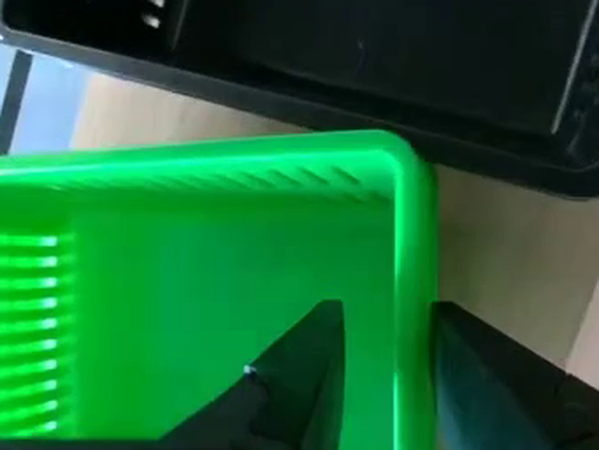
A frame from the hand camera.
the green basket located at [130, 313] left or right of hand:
left
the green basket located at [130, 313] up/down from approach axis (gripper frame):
down: 4 cm
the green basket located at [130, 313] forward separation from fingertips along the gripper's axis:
9 cm
